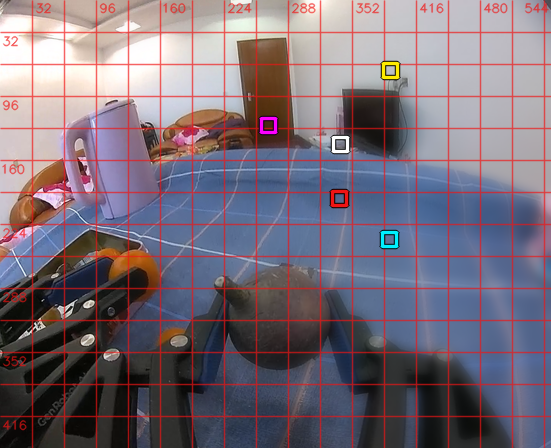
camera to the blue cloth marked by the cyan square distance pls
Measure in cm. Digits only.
25.4
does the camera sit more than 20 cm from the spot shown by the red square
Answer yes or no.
Yes.
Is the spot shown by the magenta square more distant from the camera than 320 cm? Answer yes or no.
Yes.
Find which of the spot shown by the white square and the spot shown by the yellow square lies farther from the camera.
spot shown by the white square
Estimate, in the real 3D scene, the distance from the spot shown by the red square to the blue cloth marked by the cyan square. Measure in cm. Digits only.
9.4
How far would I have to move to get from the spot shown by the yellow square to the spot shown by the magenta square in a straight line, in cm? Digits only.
299.6
